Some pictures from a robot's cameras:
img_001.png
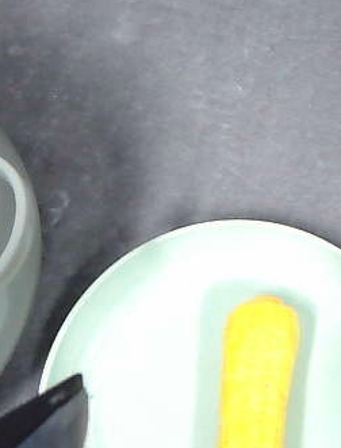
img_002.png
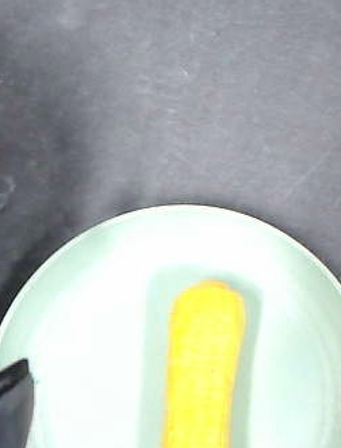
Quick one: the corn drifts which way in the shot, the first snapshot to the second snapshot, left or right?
left
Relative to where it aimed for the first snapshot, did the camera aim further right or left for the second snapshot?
right
